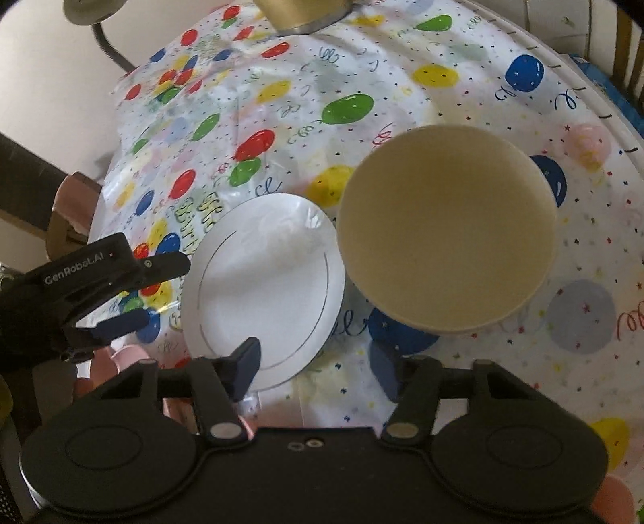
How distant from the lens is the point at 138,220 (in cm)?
37.4

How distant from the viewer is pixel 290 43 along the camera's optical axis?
33.5 cm

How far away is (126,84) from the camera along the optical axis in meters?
0.518

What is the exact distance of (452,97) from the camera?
0.205 meters

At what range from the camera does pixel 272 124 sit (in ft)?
0.969

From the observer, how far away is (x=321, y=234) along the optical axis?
21.7cm

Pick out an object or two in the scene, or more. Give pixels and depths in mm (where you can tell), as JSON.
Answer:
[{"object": "white plate", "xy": [266, 289], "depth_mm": 228}, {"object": "lamp", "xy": [93, 13]}, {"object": "cream bowl", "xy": [446, 226], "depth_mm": 167}, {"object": "balloon-print tablecloth", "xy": [463, 363]}]

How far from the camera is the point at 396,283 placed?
149mm

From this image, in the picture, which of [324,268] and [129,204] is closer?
[324,268]

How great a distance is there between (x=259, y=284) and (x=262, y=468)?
0.193 metres

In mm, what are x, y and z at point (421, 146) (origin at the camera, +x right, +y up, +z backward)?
(60, 73, -153)

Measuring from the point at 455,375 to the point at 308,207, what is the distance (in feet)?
0.556

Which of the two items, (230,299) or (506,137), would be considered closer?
(506,137)

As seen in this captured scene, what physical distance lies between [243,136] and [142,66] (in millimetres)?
528

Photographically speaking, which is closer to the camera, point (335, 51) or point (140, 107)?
point (335, 51)

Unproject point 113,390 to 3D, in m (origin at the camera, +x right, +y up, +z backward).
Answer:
(-0.058, -0.033, -0.066)

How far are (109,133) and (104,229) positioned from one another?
25.65 inches

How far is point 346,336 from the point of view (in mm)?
190
